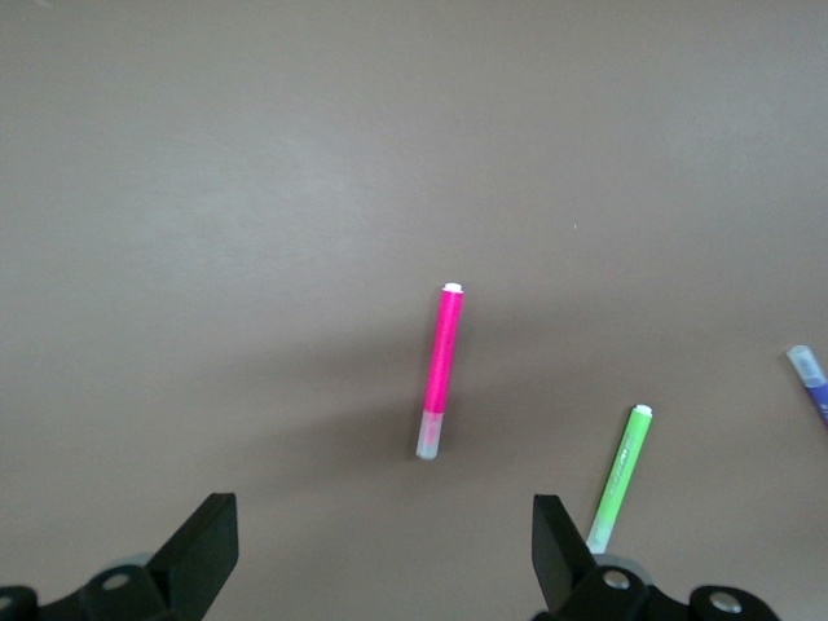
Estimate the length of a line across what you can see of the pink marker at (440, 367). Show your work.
Physical size ≈ 13.4 cm
Opposite edges: (425, 460), (454, 283)
Apparent size = √((454 - 425)² + (460 - 283)²) = 179 px
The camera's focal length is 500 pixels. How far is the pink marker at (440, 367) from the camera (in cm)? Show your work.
Depth = focal length × physical size / apparent size = 500 × 13.4 / 179 = 37.4 cm
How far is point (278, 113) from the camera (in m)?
0.346
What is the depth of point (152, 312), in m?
0.347
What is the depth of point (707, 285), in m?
0.411
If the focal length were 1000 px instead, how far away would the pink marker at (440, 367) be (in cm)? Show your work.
Depth = focal length × physical size / apparent size = 1000 × 13.4 / 179 = 74.9 cm
